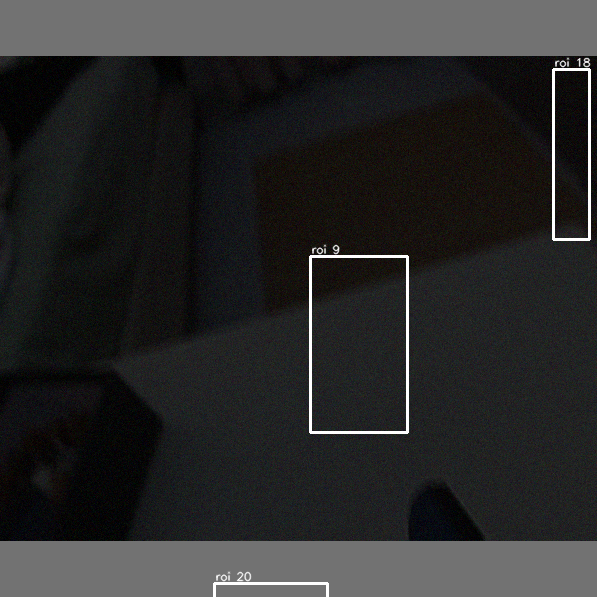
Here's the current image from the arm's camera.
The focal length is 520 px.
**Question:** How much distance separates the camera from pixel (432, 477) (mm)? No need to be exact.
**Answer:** 218

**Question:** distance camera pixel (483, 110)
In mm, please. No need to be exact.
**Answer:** 1145

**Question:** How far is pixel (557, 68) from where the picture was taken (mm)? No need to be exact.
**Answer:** 787

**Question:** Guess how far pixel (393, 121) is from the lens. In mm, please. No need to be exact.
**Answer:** 1226

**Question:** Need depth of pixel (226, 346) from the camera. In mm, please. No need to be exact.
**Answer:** 313

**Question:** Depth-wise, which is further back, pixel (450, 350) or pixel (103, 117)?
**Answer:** pixel (103, 117)

